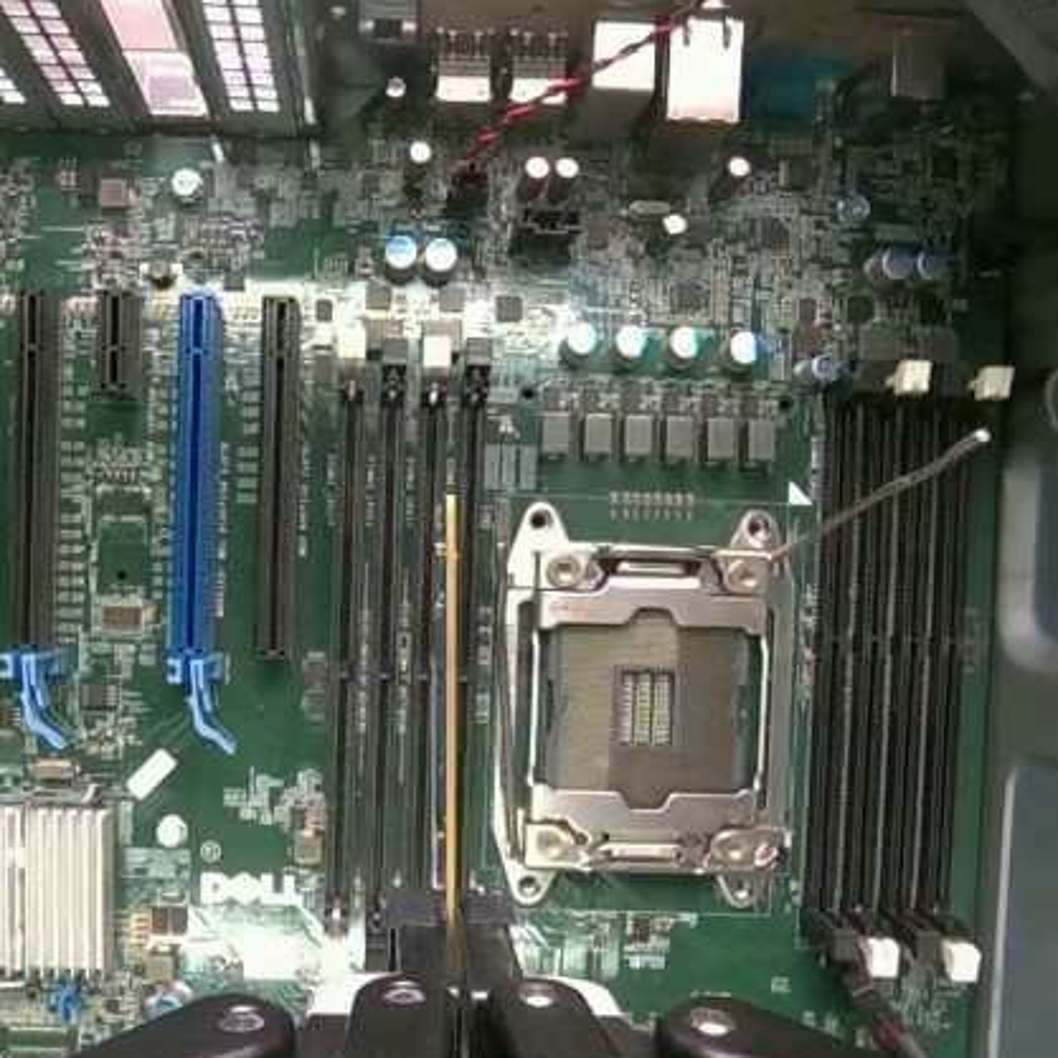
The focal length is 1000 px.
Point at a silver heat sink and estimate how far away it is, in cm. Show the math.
Position in the image: (24, 889)
Opposite edges: (21, 805), (21, 973)
Span in pixels = 973 − 805 = 168 px
Real span ≈ 4.3 cm
Depth = focal length × real span ÷ span in pixels = 1000 × 4.3 ÷ 168 = 25.6 cm
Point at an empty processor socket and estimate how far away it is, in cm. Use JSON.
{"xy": [638, 693], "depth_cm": 25.7}
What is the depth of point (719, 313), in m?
0.26
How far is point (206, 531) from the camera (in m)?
0.25
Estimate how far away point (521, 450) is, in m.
0.26
